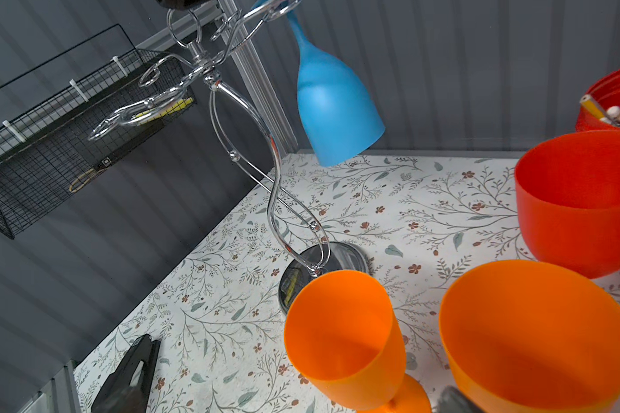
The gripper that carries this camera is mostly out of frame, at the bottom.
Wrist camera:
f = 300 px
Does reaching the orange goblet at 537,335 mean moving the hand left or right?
right
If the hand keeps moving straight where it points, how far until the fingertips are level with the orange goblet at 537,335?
0.088m
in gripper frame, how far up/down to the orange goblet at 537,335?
0.063m down
